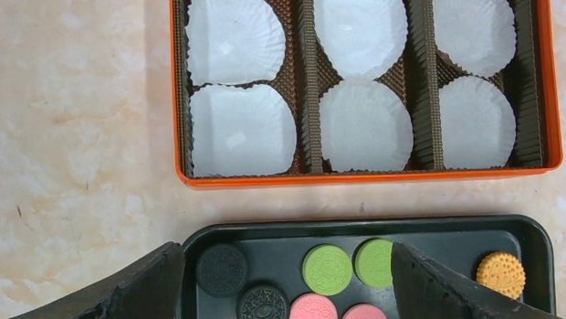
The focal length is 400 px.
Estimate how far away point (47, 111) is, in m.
0.326
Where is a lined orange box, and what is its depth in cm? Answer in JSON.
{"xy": [367, 176], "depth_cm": 30.6}
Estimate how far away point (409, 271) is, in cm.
12.7
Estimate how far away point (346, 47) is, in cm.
35.9
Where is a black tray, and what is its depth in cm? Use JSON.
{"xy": [276, 247], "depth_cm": 34.9}
